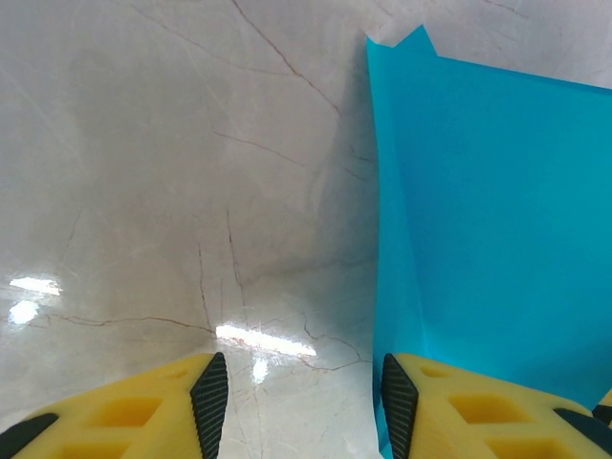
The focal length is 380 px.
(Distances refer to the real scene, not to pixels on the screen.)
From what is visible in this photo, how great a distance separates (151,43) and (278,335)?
0.08 meters

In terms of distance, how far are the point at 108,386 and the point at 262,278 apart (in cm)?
4.4

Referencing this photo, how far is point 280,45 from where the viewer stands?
0.09 m

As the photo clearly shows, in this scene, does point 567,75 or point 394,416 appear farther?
point 567,75

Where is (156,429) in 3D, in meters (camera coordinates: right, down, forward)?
(-0.023, 0.031, 0.058)

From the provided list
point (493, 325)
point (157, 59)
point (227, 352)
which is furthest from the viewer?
point (493, 325)

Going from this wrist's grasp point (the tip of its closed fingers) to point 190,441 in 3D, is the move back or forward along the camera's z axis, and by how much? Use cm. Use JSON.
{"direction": "back", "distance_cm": 2.5}

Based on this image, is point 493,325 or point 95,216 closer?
point 95,216

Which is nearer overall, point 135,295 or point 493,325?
point 135,295

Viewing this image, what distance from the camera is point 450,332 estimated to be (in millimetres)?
128

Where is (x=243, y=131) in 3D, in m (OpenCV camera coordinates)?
(-0.014, -0.024, 0.089)

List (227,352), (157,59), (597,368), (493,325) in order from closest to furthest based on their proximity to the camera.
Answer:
1. (157,59)
2. (227,352)
3. (493,325)
4. (597,368)

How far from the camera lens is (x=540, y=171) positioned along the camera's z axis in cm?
11.7

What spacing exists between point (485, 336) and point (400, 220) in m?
0.06

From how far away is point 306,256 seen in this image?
0.10m

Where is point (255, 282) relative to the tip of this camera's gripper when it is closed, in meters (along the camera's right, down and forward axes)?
(-0.013, -0.021, 0.009)

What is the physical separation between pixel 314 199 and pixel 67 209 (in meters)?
0.06

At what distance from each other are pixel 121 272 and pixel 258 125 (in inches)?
1.88

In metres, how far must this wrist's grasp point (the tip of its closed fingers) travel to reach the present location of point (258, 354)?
0.02

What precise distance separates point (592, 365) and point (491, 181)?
102 millimetres

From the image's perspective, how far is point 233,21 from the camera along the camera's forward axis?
0.08 m

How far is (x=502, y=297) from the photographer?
129mm

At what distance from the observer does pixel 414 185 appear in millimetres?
109

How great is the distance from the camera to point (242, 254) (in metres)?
0.10

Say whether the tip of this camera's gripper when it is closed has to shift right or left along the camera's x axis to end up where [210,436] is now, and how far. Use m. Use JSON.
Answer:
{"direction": "left", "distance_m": 0.020}

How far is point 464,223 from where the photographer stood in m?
0.12

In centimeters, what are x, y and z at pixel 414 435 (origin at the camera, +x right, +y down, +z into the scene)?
(2.1, 3.9, 7.0)
